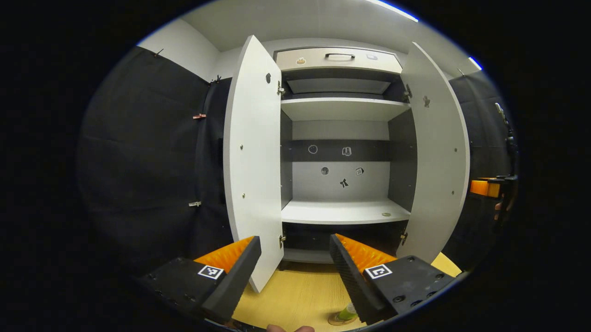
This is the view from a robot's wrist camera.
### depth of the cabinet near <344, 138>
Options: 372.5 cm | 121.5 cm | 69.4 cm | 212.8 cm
69.4 cm

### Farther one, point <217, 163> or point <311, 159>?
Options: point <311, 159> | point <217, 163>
point <217, 163>

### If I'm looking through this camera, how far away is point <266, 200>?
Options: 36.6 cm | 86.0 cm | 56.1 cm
36.6 cm

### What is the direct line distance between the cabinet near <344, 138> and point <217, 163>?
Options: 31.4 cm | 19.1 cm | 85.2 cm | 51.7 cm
85.2 cm

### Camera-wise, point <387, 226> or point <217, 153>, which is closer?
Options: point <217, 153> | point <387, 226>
point <387, 226>

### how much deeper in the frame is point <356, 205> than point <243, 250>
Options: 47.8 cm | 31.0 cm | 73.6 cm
47.8 cm

